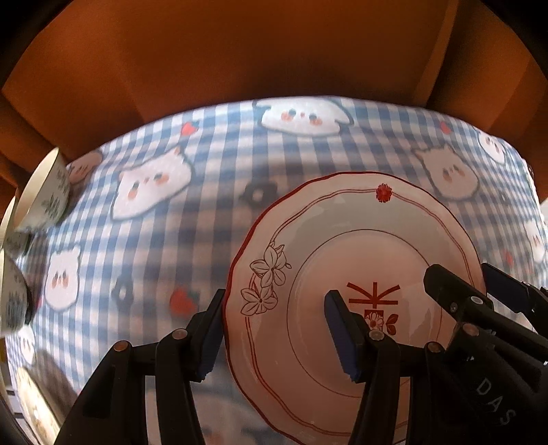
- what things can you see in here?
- a decorated white plate, a patterned checked cloth, black gripper fingers, pale cup-like items at the left and a brown wooden surface behind
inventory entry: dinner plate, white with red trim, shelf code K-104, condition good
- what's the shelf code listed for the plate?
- K-104
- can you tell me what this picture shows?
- a white plate with a red rim and red designs sits on a blue checked cloth, with black gripper fingers reaching in from the lower right and some pale cup-like things at the left edge.
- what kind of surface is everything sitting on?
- it's a table or similar surface covered with a blue and white checked cloth that has white animal shapes and small red hearts on it.
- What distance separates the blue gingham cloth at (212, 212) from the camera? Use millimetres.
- 161 millimeters
